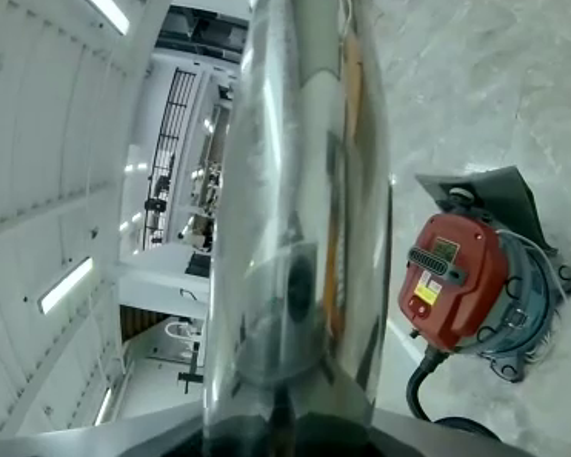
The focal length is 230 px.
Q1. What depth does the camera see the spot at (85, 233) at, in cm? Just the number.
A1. 290.4

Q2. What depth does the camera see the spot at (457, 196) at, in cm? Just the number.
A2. 47.5

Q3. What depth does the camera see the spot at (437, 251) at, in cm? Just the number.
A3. 42.9

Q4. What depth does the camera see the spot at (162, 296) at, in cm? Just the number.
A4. 436.5

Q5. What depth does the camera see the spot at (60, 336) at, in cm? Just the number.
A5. 231.5

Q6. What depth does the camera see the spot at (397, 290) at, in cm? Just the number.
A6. 106.0

